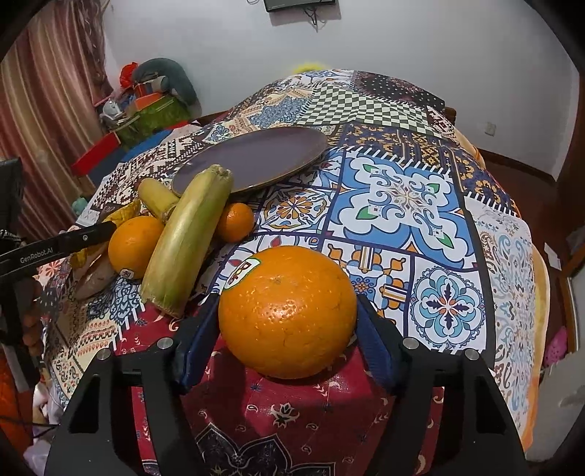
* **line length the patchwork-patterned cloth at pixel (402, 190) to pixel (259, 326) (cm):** 17.9
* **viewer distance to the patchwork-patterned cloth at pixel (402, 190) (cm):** 18.8
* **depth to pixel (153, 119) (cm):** 118.7
